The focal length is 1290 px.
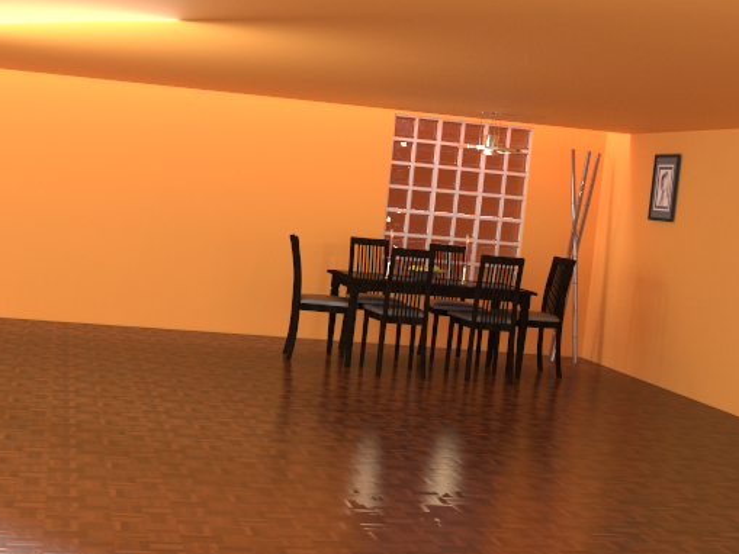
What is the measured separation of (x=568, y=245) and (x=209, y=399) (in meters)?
3.98

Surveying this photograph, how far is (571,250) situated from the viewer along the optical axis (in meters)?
9.65

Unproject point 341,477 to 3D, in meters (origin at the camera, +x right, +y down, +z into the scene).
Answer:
(-0.11, 0.79, 5.05)

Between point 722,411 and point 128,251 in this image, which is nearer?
point 722,411

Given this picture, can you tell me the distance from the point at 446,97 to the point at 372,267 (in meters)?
1.81

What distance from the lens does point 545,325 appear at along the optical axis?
28.4 feet

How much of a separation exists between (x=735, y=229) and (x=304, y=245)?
10.2ft

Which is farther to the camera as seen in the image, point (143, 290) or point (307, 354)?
point (143, 290)

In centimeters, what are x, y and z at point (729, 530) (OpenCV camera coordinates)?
(133, 94, 485)

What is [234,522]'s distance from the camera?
13.9ft

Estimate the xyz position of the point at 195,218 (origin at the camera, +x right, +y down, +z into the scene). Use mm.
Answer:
(-1262, -425, 9272)

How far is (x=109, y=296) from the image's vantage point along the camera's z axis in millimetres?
9177

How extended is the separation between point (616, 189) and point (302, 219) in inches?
92.4

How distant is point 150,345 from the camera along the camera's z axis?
8305mm

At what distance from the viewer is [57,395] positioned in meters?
6.21

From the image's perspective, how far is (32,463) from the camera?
15.6 ft

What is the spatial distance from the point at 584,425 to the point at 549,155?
344cm

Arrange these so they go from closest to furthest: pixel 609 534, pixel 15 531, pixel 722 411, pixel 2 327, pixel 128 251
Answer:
pixel 15 531
pixel 609 534
pixel 722 411
pixel 2 327
pixel 128 251

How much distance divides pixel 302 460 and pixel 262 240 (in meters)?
4.26

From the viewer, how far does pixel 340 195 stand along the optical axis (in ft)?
31.2

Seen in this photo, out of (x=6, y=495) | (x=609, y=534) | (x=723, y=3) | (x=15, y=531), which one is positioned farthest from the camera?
(x=609, y=534)

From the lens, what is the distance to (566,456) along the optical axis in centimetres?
597

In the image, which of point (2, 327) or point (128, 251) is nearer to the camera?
point (2, 327)
